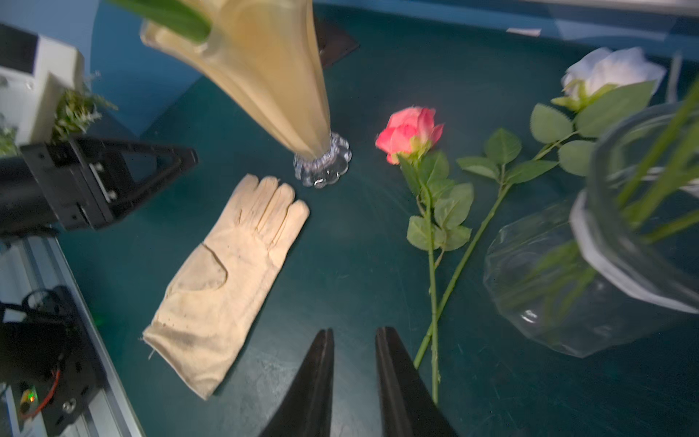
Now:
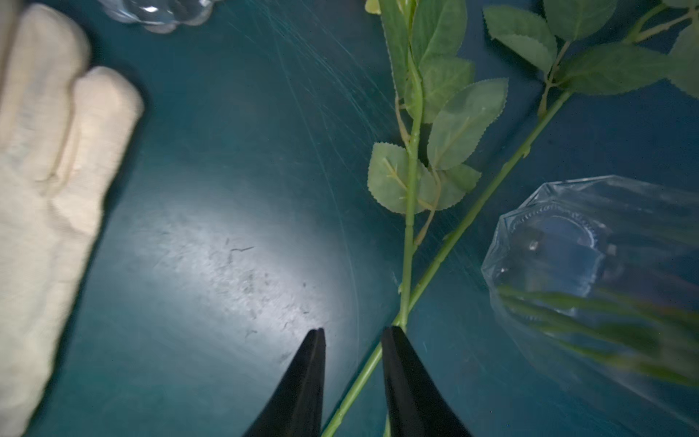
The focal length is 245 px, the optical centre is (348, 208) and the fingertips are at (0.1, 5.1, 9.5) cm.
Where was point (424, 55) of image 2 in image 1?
[428, 180]
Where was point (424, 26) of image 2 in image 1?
[425, 169]
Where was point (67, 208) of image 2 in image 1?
[273, 255]
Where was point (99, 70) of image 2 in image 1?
[298, 201]
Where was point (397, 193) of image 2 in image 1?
[422, 239]
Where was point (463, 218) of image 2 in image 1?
[465, 252]
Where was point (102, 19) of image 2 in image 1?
[300, 186]
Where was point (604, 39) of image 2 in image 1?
[521, 161]
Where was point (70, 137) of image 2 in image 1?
[281, 226]
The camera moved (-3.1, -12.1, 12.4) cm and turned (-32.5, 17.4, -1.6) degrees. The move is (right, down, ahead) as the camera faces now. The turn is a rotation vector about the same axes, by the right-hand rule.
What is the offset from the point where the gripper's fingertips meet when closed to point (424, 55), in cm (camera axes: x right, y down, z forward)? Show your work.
Same point in image 1: (428, 180)
Lens distortion: small
With the camera's turn undone = (428, 180) rotated by (32.5, -17.4, 1.6) degrees = (362, 18)
Parallax in x = 362 − 424 = -62 px
Pixels from centre = 362 − 348 = 14 px
Depth = (focal length × move right − pixels from centre × move ahead) / parallax = (245 × (-3.1) − 14 × 12.4) / (-62) = (-759.5 − 173.6) / (-62) = -933.1 / (-62) = 15.1 cm
Right of the camera ≈ 4.6 cm
Down from the camera ≈ -8.7 cm
Offset = (right, down, depth) − fingertips = (4.6, -8.7, 15.1) − (0.1, 5.1, 9.5) = (4.5, -13.8, 5.6) cm
Between the fingers? no
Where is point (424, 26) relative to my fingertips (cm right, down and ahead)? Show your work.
Same point in image 1: (425, 169)
Lens distortion: small
With the camera's turn undone = (425, 169) rotated by (32.5, -17.4, 1.6) degrees = (361, 0)
Parallax in x = 361 − 424 = -63 px
Pixels from centre = 361 − 348 = 13 px
Depth = (focal length × move right − pixels from centre × move ahead) / parallax = (245 × (-3.1) − 13 × 12.4) / (-63) = (-759.5 − 161.2) / (-63) = -920.7 / (-63) = 14.6 cm
Right of the camera ≈ 4.5 cm
Down from the camera ≈ -10.1 cm
Offset = (right, down, depth) − fingertips = (4.5, -10.1, 14.6) − (0.1, 5.1, 9.5) = (4.4, -15.2, 5.1) cm
Between the fingers? no
